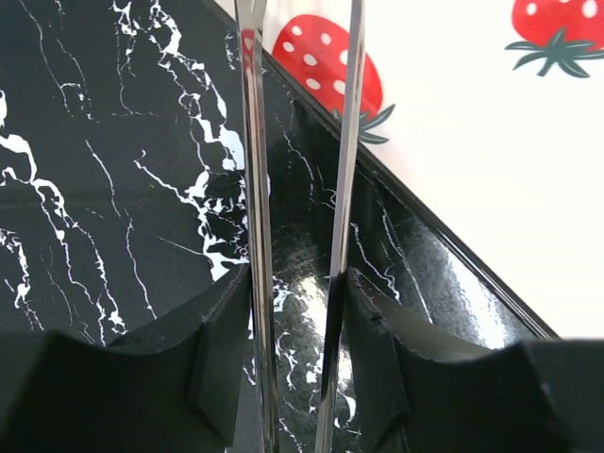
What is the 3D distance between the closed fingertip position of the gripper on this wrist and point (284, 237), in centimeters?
6.4

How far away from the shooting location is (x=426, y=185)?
0.583 feet

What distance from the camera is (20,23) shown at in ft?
0.787

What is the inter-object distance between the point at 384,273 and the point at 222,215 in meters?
0.099

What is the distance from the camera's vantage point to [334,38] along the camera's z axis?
187 mm

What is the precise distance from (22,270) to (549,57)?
347 mm

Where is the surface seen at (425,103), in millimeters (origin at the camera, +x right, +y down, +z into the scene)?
(60, -62, 180)

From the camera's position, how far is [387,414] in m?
0.079

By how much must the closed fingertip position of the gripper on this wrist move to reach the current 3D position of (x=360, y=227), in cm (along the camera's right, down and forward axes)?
(3.3, -2.0, 5.0)

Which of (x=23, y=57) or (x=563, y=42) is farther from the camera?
(x=23, y=57)

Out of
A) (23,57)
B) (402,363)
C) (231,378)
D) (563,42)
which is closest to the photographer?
(402,363)

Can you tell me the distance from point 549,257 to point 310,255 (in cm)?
11.7

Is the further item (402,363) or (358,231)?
(358,231)

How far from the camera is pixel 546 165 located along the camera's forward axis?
0.170 metres

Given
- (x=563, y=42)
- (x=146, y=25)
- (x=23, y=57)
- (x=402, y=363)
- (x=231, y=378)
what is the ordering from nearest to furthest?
(x=402, y=363)
(x=231, y=378)
(x=563, y=42)
(x=146, y=25)
(x=23, y=57)

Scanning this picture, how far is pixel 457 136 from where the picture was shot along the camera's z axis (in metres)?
0.177

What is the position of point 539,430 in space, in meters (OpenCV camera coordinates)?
(0.023, 0.020, 0.036)

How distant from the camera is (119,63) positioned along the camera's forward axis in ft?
0.738

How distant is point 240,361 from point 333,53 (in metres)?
0.154

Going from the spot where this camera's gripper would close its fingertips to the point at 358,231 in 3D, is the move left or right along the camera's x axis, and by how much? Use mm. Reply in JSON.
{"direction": "right", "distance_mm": 32}

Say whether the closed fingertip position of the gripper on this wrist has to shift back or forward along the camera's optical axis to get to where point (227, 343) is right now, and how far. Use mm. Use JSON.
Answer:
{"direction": "back", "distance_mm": 48}

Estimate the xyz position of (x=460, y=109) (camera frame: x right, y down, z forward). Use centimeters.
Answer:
(7.6, -5.8, 17.6)

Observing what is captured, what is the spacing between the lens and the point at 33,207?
254 mm

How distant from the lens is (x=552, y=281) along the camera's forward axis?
170 mm

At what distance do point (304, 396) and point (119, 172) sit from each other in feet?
0.593

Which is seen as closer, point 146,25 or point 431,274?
point 431,274
